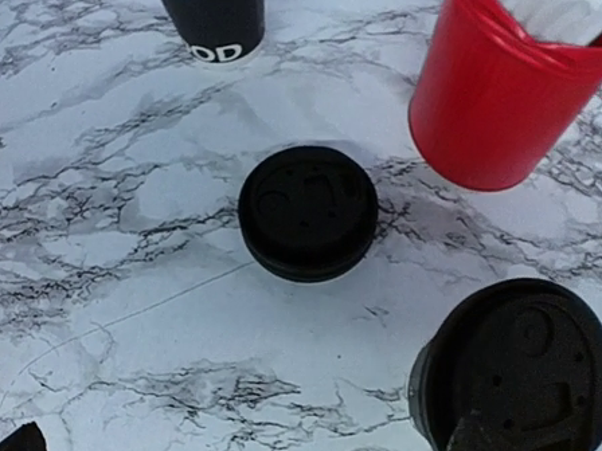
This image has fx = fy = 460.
the black lid at column 307, row 206, width
In cm, please.
8.6 centimeters
